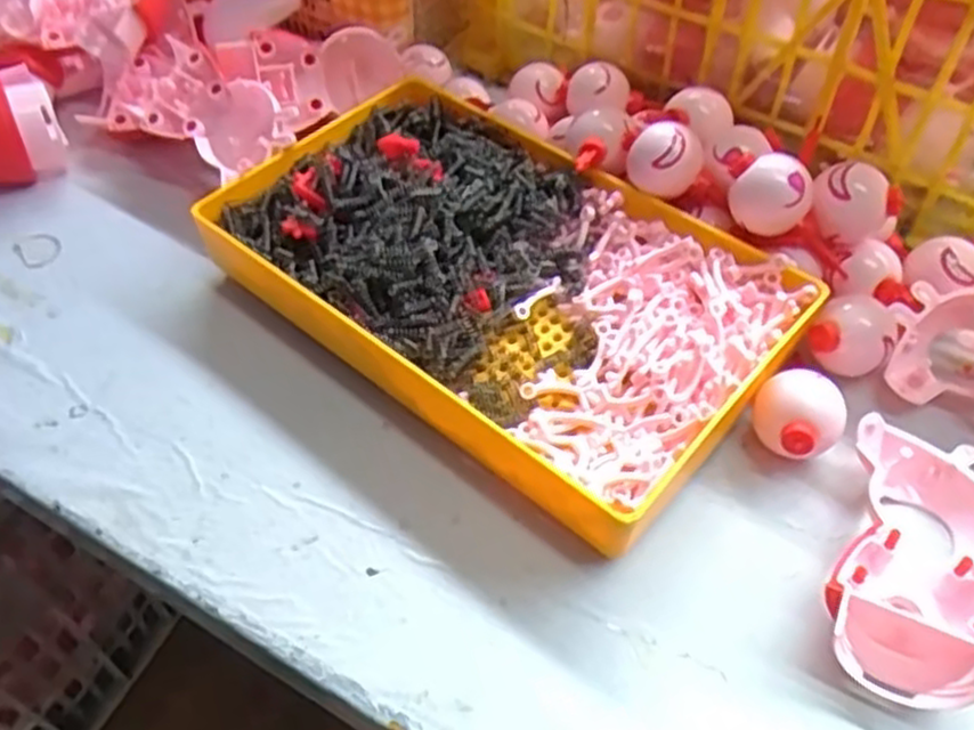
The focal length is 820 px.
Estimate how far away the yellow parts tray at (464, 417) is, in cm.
37.0
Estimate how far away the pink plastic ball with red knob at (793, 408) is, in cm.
32.7
